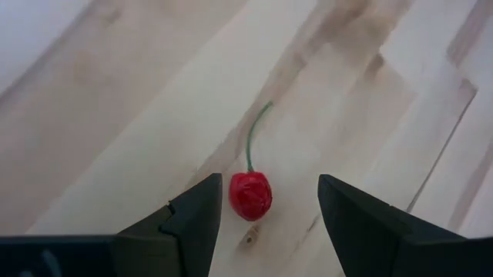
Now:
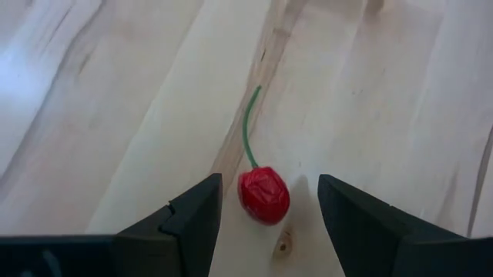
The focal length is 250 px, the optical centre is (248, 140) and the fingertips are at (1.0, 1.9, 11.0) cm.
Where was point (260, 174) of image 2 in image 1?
[254, 178]
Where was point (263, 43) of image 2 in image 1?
[282, 64]
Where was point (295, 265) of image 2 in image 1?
[259, 256]
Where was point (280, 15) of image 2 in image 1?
[303, 44]
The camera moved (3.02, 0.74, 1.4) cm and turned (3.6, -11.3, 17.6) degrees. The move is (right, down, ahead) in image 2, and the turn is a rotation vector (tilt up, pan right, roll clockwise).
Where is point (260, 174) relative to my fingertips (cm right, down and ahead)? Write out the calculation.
Same point in image 1: (254, 178)
Lens distortion: small
Corrected for the turn = (254, 178) rotated by (-3.6, 11.3, -17.6) degrees = (318, 184)
Shift in x = 318 − 260 = 58 px
Pixels from centre = 318 − 248 = 70 px
Depth = (focal length × move right − pixels from centre × move ahead) ÷ shift = (250 × 3.02 − 70 × 1.4) ÷ 58 = (755 − 98) ÷ 58 = 657 ÷ 58 = 11.3 cm
Right of the camera = (x − centre x) × depth ÷ focal length = (260 − 248) × 11.3 ÷ 250 = 0.5 cm
Down from the camera = (y − centre y) × depth ÷ focal length = (174 − 140) × 11.3 ÷ 250 = 1.5 cm
From the fingertips = (right, down, depth) − fingertips = (0.5, 1.5, 11.3) − (1.0, 1.9, 11.0) = (-0.5, -0.4, 0.3) cm
If I closed now, would that point be between the fingertips? yes
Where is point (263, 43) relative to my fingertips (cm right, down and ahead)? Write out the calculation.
Same point in image 1: (282, 64)
Lens distortion: small
Corrected for the turn = (282, 64) rotated by (-3.6, 11.3, -17.6) degrees = (309, 64)
Shift in x = 309 − 263 = 46 px
Pixels from centre = 309 − 248 = 61 px
Depth = (focal length × move right − pixels from centre × move ahead) ÷ shift = (250 × 3.02 − 61 × 1.4) ÷ 46 = (755 − 85.4) ÷ 46 = 669.6 ÷ 46 = 14.6 cm
Right of the camera = (x − centre x) × depth ÷ focal length = (263 − 248) × 14.6 ÷ 250 = 0.9 cm
Down from the camera = (y − centre y) × depth ÷ focal length = (43 − 140) × 14.6 ÷ 250 = -5.7 cm
From the fingertips = (right, down, depth) − fingertips = (0.9, -5.7, 14.6) − (1.0, 1.9, 11.0) = (-0.1, -7.6, 3.6) cm
If I closed now, would that point be between the fingertips? no
